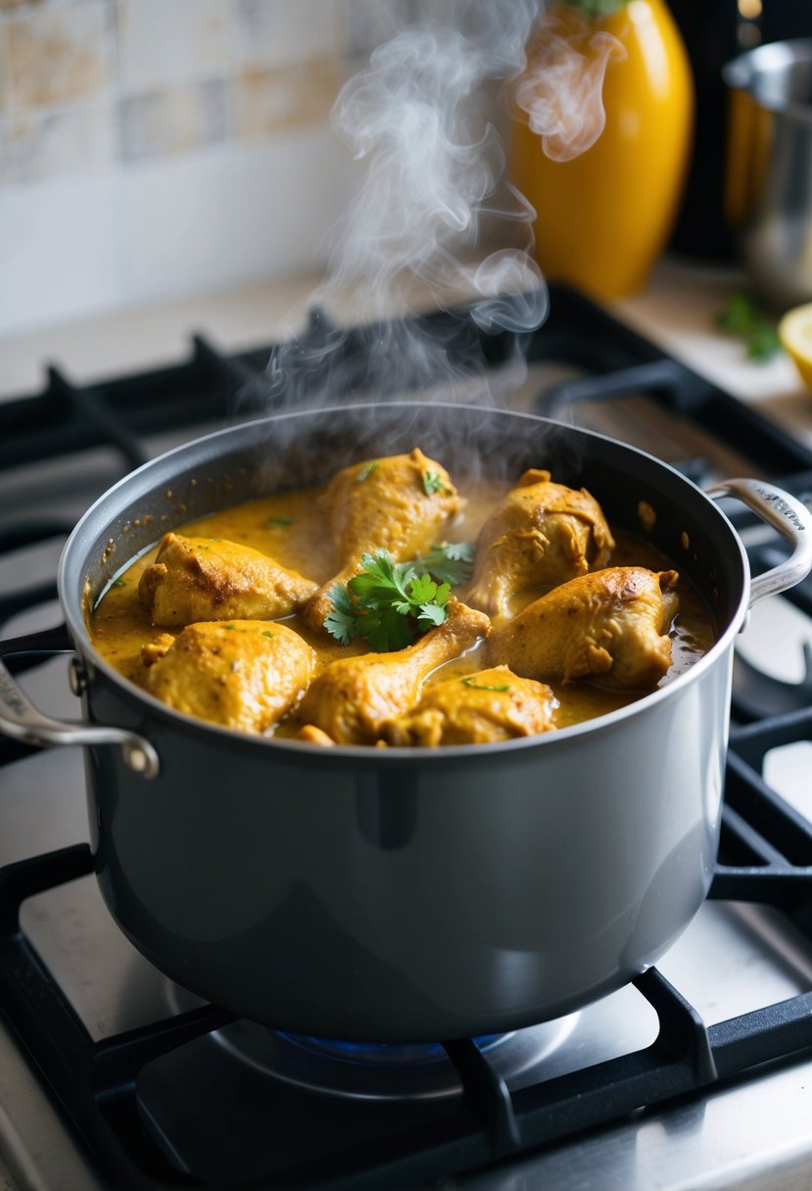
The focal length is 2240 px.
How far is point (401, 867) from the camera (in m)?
0.78
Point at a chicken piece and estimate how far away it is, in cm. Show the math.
Pixel: (385, 679)
Opposite edges: (313, 724), (485, 617)
Apparent size = √((485 − 313)² + (724 − 617)²) = 203 px
Real size ≈ 7.6 cm
Depth = focal length × real size ÷ apparent size = 2240 × 7.6 ÷ 203 = 83.9 cm
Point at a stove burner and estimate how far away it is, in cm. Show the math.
Pixel: (375, 1058)
Opposite edges: (175, 1011), (543, 1062)
Apparent size = √((543 − 175)² + (1062 − 1011)²) = 372 px
Real size ≈ 14.6 cm
Depth = focal length × real size ÷ apparent size = 2240 × 14.6 ÷ 372 = 87.9 cm
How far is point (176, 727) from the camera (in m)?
0.78
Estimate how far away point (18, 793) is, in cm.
102.5
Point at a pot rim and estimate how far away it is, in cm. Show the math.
Pixel: (366, 749)
Opposite edges: (62, 606), (743, 621)
Apparent size = √((743 − 62)² + (621 − 606)²) = 681 px
Real size ≈ 23.6 cm
Depth = focal length × real size ÷ apparent size = 2240 × 23.6 ÷ 681 = 77.6 cm
